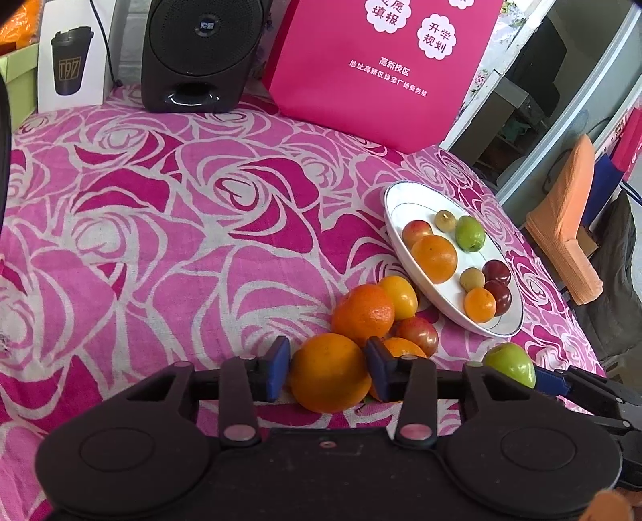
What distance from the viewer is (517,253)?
0.42 meters

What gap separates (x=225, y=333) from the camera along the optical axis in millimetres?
154

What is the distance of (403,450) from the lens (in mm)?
54

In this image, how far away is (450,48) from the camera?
305mm

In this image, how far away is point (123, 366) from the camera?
116 mm

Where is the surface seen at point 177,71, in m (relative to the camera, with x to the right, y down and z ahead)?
(-0.154, -0.207, 0.224)

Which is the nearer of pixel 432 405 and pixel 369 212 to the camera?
pixel 432 405

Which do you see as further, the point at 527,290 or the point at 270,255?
the point at 527,290

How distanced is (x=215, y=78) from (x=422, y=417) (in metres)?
0.34

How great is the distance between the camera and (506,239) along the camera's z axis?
0.43 metres

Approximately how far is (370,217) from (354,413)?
186 millimetres

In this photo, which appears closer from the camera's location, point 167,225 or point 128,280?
point 128,280

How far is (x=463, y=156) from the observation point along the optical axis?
1.96 m

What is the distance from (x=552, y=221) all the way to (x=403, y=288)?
3.377 ft

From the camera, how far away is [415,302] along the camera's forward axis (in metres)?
0.21

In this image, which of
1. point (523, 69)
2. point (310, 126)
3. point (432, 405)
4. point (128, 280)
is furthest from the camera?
point (523, 69)

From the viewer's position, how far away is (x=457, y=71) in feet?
1.10

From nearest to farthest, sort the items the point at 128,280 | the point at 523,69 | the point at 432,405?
1. the point at 432,405
2. the point at 128,280
3. the point at 523,69

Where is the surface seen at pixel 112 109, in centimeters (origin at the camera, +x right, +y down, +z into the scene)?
(-23.7, -18.2, 22.6)

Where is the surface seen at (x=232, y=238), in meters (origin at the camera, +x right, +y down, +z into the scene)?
(-0.066, -0.025, 0.198)

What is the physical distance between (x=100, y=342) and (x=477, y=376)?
166mm

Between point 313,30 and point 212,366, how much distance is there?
1.085 feet

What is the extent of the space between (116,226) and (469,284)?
0.30 meters
